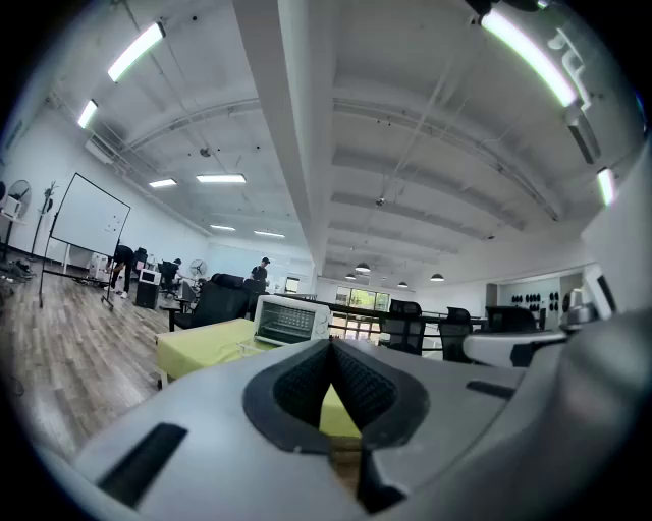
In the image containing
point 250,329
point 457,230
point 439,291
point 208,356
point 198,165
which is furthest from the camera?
point 439,291

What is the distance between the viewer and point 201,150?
1.723m

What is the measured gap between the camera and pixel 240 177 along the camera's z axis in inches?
94.22

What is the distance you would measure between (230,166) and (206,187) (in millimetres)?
1565

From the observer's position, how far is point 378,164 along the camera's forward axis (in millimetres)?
2624

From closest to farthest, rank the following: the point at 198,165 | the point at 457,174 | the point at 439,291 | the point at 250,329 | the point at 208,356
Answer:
the point at 208,356, the point at 250,329, the point at 457,174, the point at 198,165, the point at 439,291

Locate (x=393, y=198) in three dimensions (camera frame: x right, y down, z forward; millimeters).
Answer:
(1615, -1579, 3461)

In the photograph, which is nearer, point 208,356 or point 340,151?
point 208,356

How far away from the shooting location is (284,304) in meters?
0.844

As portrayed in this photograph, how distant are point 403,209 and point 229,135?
4.403m

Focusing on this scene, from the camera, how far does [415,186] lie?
2891 millimetres

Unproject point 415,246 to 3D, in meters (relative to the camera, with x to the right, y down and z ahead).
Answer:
(3.160, -0.590, 5.147)

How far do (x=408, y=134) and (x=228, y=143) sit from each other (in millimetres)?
3394

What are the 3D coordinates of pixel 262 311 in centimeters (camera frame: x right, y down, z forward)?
(-38.9, 29.1, 85.1)

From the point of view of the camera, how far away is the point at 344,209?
4.193m

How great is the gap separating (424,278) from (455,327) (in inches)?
198.22

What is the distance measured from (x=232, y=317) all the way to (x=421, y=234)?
5282mm

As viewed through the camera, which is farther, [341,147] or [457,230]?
[457,230]

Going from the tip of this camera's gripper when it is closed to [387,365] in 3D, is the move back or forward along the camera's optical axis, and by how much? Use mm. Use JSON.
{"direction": "back", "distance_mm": 44}

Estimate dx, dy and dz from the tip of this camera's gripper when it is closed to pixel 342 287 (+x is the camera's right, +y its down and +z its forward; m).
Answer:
(0.535, 0.848, 5.470)

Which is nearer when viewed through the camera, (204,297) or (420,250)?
(204,297)

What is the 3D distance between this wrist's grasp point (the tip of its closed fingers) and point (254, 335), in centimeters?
88.9

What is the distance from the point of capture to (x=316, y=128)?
1311mm

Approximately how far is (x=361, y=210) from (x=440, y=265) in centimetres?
402.9

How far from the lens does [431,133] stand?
5.176 feet

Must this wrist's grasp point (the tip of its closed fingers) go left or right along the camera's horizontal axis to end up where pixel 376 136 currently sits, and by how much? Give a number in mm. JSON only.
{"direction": "right", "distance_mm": 793}

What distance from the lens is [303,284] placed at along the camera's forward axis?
5.311m
